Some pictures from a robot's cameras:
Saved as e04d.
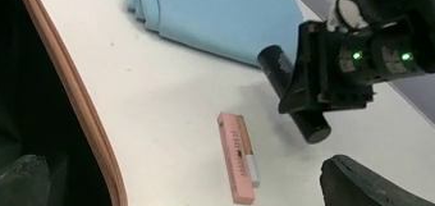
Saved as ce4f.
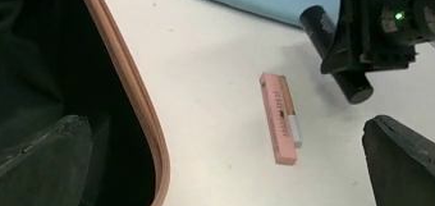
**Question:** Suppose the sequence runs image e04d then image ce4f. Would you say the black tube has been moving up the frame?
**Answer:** yes

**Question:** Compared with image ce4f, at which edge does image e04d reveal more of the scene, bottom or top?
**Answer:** top

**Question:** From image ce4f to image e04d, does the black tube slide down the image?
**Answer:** yes

